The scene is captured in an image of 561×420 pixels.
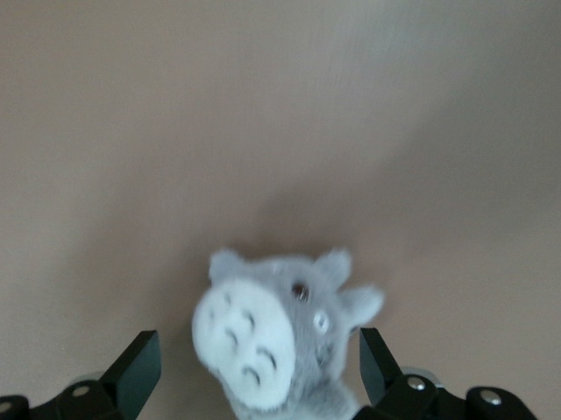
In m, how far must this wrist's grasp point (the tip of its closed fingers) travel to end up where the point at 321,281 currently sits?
0.042

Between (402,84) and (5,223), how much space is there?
29.2 cm

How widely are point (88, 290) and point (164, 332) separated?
63 mm

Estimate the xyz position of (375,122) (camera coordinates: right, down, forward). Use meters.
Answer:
(0.060, -0.057, 0.217)

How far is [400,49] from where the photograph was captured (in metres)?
0.211

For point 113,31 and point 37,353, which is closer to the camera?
point 113,31

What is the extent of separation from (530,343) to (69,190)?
33.5 cm

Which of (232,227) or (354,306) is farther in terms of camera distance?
(232,227)

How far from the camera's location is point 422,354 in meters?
0.234

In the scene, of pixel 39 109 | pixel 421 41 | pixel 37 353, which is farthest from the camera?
pixel 37 353

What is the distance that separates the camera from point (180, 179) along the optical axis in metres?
0.230

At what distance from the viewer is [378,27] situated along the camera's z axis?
210 mm

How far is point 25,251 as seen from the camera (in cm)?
24.5

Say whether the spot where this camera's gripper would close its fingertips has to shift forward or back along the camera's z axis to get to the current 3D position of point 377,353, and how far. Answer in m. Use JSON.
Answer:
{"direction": "back", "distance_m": 0.039}

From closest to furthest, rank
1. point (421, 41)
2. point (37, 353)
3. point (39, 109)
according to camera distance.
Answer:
point (421, 41)
point (39, 109)
point (37, 353)

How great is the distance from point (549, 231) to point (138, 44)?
11.62 inches

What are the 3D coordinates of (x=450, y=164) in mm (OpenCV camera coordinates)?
(108, -31, 217)

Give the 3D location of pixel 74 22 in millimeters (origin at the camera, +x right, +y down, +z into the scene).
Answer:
(-138, -125, 222)

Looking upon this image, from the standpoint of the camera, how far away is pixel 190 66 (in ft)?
0.723

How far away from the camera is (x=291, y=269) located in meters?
0.178

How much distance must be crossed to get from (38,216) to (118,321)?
0.095 m

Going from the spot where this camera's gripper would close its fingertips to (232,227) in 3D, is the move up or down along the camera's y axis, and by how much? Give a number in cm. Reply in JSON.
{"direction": "up", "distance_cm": 4.9}

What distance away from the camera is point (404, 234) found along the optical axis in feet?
0.738

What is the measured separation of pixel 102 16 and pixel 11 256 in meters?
0.183

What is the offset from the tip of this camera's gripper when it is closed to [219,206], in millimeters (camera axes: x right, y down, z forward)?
(-32, -63, 67)

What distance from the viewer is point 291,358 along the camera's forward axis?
0.149m

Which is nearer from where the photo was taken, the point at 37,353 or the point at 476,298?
the point at 476,298
